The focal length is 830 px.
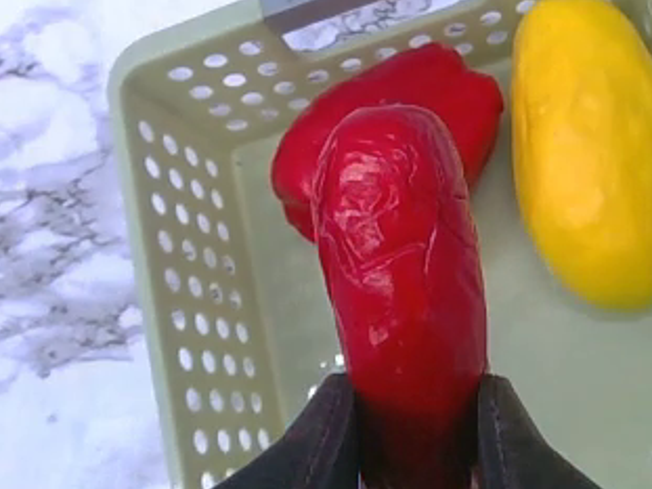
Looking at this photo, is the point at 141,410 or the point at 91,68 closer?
the point at 141,410

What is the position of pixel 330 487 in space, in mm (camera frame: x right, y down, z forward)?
(1, 30, 100)

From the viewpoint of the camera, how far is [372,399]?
13.0cm

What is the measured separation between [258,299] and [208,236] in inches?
1.72

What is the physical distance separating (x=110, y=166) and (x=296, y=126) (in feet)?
0.447

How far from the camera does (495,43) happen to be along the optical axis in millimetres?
336

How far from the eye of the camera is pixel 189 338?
304mm

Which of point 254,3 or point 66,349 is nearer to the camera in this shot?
point 254,3

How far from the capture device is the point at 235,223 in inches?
14.48

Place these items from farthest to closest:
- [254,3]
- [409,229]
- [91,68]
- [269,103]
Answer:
[91,68]
[269,103]
[254,3]
[409,229]

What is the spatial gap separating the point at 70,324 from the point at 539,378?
0.219 meters

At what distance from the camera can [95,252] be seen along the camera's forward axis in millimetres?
406

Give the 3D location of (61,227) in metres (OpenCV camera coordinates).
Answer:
(-0.123, -0.007, 0.415)

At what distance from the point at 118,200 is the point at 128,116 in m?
0.097

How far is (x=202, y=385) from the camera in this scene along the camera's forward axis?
0.996ft

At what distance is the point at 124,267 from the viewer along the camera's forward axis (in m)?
0.399

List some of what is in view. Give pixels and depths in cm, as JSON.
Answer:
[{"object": "pale green basket", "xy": [191, 231], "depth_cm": 32.7}, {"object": "long red chili pepper", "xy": [405, 412], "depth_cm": 12.9}]

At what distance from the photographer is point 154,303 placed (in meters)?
0.293
